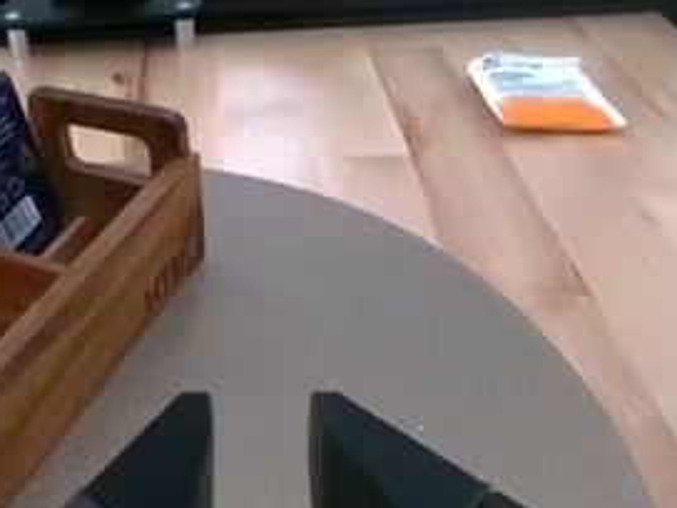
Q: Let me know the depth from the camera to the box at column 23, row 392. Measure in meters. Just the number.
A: 0.223
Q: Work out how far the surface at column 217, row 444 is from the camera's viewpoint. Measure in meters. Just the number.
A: 0.256
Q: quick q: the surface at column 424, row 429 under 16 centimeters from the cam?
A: no
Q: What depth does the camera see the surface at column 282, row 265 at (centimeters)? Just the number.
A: 33.1
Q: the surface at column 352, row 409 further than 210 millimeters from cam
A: no
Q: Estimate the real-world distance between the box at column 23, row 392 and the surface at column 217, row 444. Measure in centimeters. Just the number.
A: 6.6
